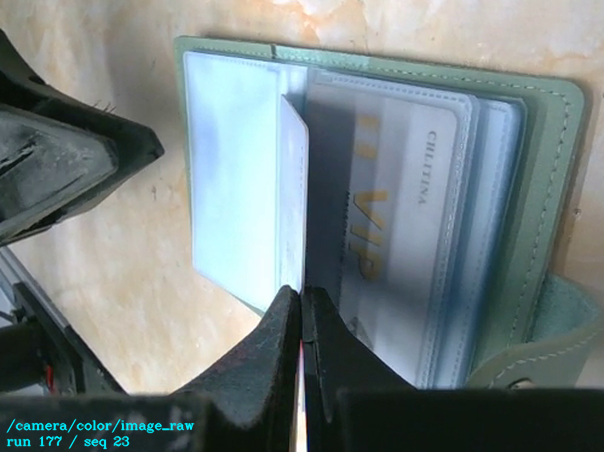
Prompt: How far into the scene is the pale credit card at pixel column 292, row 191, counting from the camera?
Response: Estimated at 16.5 centimetres.

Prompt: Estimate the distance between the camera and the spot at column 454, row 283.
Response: About 12.7 centimetres from the camera.

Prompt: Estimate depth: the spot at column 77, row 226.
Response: Roughly 39.6 centimetres from the viewpoint.

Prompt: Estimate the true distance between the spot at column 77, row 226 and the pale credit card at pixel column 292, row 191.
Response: approx 28.5 centimetres

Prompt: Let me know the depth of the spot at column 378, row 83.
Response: The spot at column 378, row 83 sits about 13.6 centimetres away.

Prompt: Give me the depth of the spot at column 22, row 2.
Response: Approximately 39.8 centimetres.

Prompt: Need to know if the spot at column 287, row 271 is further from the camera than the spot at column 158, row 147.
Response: nope

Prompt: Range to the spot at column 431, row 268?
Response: The spot at column 431, row 268 sits about 13.1 centimetres away.

